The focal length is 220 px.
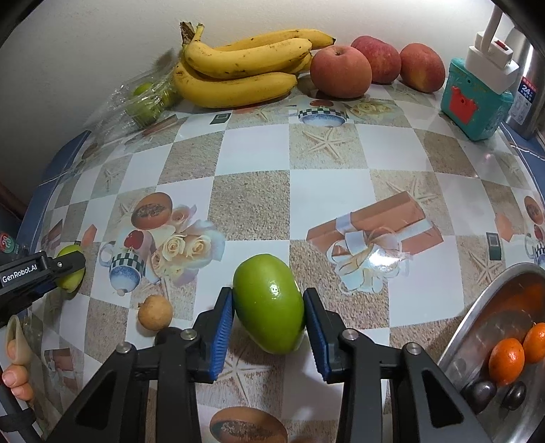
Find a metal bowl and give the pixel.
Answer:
(482, 306)

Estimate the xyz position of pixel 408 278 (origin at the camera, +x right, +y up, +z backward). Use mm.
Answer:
(93, -37, -125)

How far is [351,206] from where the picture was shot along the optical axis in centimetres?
15.6

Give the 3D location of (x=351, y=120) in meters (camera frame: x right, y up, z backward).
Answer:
(0.082, 0.105, -0.199)

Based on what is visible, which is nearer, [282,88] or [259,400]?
[259,400]

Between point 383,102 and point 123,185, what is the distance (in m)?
0.33

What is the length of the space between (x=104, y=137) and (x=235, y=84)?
0.29 meters

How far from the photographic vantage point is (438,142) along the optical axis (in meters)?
0.17

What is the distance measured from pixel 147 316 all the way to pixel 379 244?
0.17 metres

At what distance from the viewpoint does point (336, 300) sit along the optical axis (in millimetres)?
128

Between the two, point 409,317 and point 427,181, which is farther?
point 427,181

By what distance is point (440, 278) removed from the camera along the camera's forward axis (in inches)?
4.66

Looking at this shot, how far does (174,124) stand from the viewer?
253 mm

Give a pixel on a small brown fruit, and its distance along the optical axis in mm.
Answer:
[155, 312], 121 mm

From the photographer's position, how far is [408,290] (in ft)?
0.40

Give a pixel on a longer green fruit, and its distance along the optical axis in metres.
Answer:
(268, 308), 0.096 metres

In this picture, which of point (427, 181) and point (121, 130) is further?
point (121, 130)

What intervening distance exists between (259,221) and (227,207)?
0.03 m

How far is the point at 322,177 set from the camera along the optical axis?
0.563 ft

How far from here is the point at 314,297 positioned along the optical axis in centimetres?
10.1
